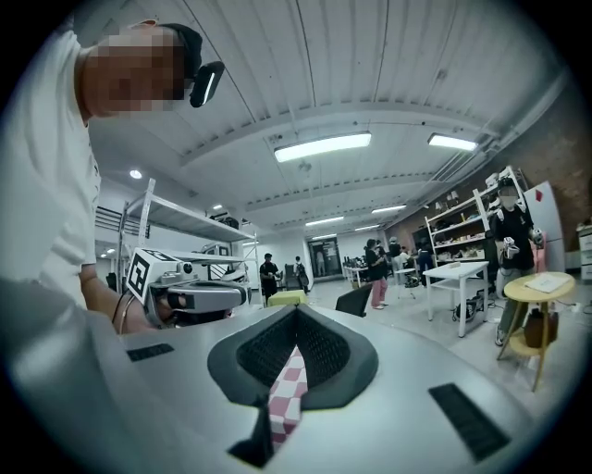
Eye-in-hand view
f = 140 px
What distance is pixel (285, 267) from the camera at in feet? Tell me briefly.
Maybe 15.8 ft.
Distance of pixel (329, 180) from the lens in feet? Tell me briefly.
The camera is 9.6 ft from pixel (329, 180).
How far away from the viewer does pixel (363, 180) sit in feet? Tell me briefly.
Depth: 9.8 ft.
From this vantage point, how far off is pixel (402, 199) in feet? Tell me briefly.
Depth: 13.1 ft.
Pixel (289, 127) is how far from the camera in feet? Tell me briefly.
About 4.4 ft.
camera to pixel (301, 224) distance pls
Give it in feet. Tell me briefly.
It's about 15.2 ft away.
